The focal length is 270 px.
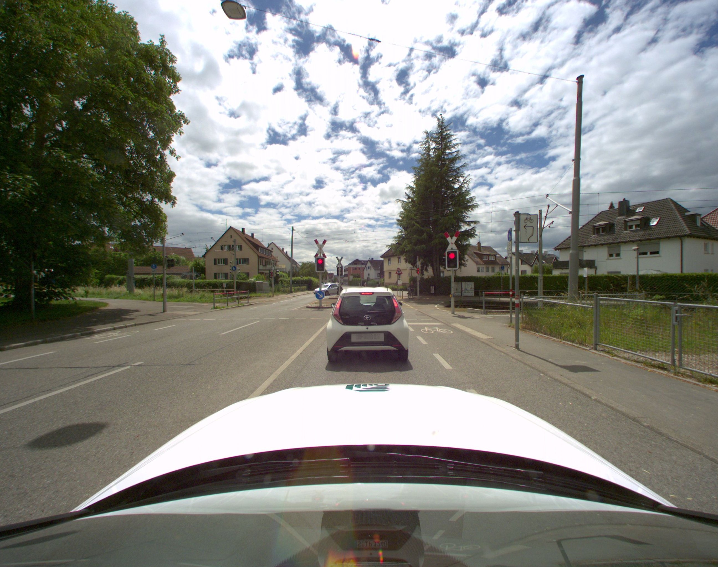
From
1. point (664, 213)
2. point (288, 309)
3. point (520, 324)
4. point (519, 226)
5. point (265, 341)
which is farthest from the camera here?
point (664, 213)

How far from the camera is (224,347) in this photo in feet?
21.4

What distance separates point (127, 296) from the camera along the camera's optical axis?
23659 millimetres

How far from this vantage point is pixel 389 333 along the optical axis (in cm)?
510

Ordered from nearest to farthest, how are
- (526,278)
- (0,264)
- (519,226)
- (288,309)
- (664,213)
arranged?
1. (519,226)
2. (0,264)
3. (288,309)
4. (526,278)
5. (664,213)

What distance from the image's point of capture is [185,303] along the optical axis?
20.5 m

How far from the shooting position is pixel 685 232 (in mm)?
25803

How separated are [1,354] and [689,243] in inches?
1793

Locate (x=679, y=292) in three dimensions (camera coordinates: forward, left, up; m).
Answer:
(20.34, -23.87, -0.81)

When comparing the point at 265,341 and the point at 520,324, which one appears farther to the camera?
the point at 520,324

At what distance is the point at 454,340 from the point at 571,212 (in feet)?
28.7

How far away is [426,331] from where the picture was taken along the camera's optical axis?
8.50 m

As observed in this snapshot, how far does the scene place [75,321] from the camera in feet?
35.2

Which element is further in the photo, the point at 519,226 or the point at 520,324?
the point at 520,324

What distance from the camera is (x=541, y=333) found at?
7424 millimetres

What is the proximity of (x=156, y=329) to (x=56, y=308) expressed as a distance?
8.22m

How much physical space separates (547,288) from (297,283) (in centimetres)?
4276

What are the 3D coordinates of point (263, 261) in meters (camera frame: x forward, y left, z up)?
(58.86, 22.00, 4.42)

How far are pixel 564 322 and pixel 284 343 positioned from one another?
25.9 ft

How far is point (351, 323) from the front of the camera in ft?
17.0

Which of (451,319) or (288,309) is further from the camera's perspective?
(288,309)

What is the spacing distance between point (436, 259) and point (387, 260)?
96.2 ft

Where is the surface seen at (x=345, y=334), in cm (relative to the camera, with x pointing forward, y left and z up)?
(514, 35, -99)
